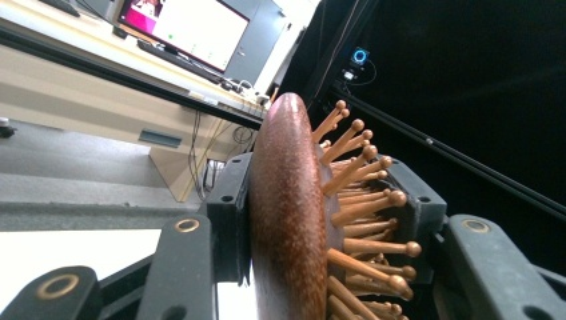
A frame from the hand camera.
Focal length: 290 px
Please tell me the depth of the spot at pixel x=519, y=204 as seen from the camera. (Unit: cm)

98.7 centimeters.

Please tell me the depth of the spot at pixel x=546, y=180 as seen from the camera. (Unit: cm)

95.2 centimeters.

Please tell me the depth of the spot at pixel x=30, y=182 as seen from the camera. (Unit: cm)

127.8 centimeters.

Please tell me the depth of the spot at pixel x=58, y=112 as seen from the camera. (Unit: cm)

117.3 centimeters.

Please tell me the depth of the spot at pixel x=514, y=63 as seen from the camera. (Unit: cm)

103.6 centimeters.

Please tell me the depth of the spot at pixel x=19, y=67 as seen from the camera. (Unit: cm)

102.6 centimeters.

